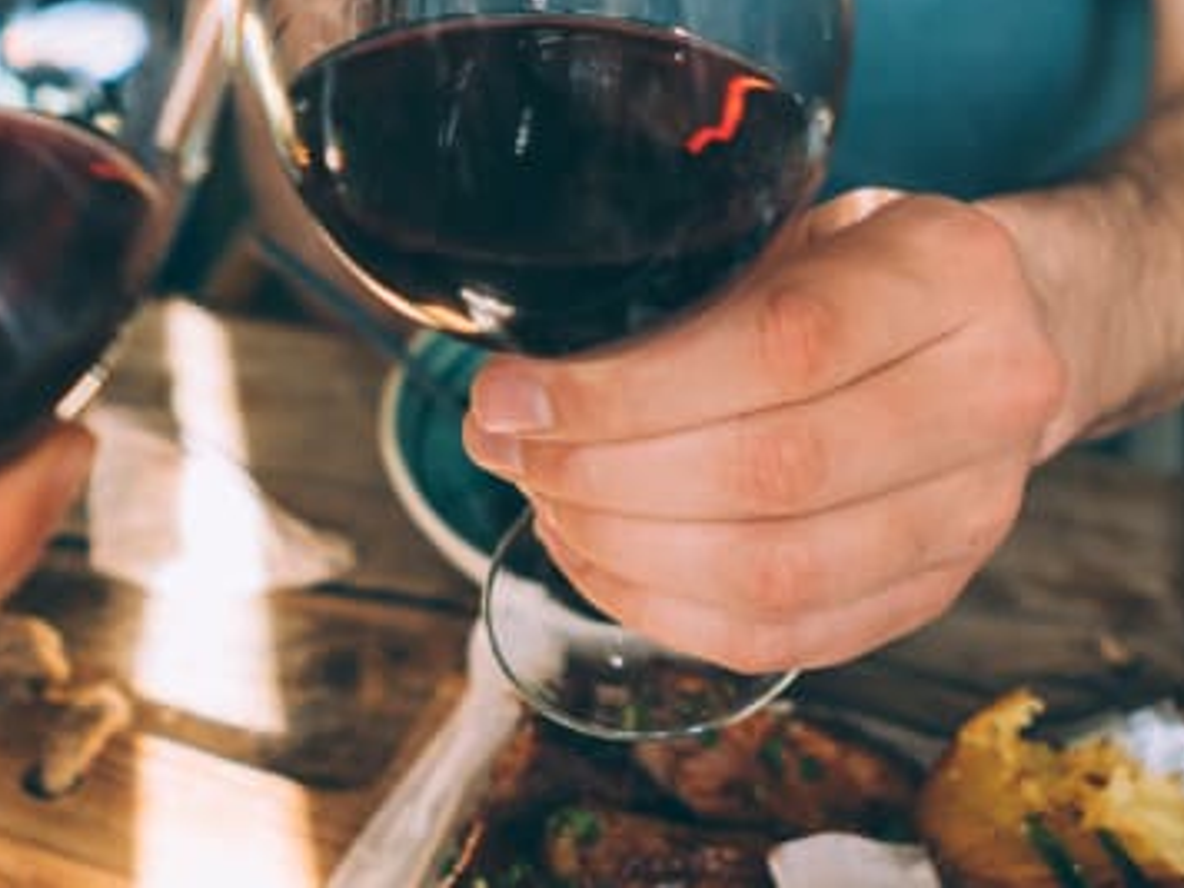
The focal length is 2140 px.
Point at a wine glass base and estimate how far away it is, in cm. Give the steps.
Pixel: (600, 656)
Edge pixels: (480, 593), (730, 723)
Apparent size = √((730 - 480)² + (723 - 593)²) = 282 px
True size ≈ 6.5 cm
Distance from the camera = focal length · true size / apparent size = 2140 · 6.5 / 282 = 49.3 cm
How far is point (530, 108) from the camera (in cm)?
35.3
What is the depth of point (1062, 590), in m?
0.543
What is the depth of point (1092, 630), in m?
0.533
